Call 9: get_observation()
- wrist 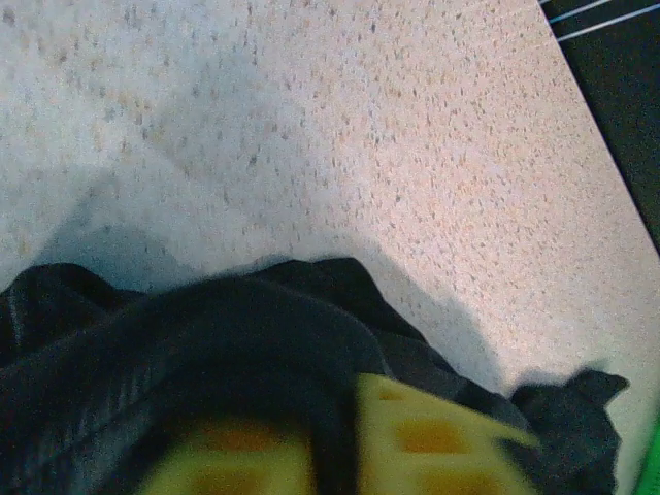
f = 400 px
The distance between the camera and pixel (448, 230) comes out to 27.3 centimetres.
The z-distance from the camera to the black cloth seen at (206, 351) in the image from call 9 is 8.3 centimetres.
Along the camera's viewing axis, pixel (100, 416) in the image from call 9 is 7.7 centimetres out.
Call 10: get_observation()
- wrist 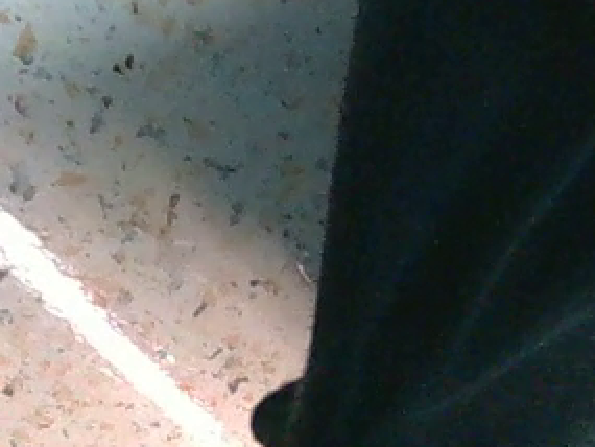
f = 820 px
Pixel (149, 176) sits 11.7 centimetres from the camera.
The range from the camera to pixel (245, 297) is 13.0 centimetres.
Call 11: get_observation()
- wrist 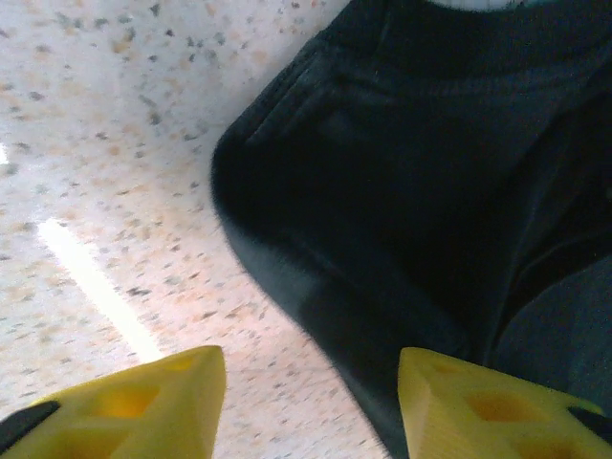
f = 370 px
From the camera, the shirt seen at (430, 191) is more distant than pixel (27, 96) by 4.6 centimetres.
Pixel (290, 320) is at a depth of 15.2 centimetres.
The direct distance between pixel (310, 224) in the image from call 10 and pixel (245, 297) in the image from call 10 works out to 1.6 centimetres.
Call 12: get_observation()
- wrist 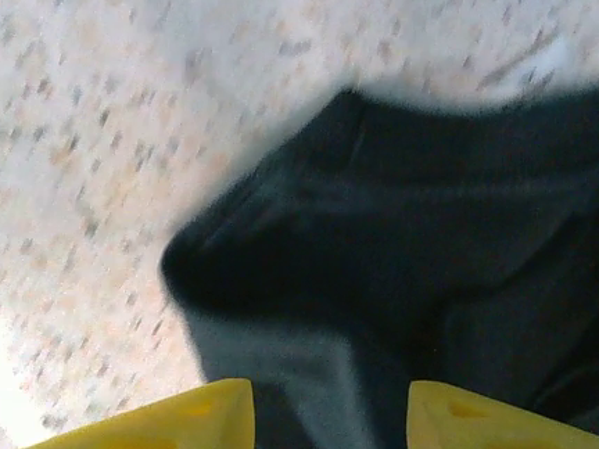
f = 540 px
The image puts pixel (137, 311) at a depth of 14.5 centimetres.
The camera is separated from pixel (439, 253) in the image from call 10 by 12.1 centimetres.
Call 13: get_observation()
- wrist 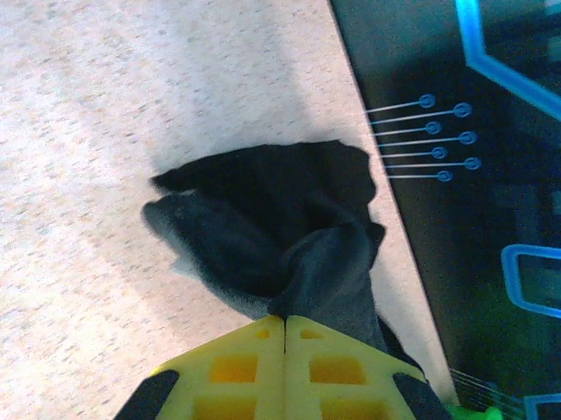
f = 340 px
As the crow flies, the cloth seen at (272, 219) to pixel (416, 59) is 26.0 centimetres.
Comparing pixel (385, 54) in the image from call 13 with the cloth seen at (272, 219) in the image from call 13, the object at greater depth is pixel (385, 54) in the image from call 13.
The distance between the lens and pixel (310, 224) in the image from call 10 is 12.7 centimetres.
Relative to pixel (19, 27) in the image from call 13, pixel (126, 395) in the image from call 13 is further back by 6.5 centimetres.
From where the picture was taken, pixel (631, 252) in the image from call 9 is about 45.0 centimetres away.
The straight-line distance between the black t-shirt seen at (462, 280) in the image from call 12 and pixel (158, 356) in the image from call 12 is 9.2 centimetres.
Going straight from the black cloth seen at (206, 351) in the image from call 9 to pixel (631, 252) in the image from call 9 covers 52.0 centimetres.
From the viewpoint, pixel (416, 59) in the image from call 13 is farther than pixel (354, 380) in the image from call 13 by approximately 33.0 centimetres.
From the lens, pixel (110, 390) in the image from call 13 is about 28.5 centimetres away.
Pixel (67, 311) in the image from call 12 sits 14.0 centimetres from the camera.
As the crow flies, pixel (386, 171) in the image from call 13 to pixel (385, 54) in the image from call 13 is 17.5 centimetres.
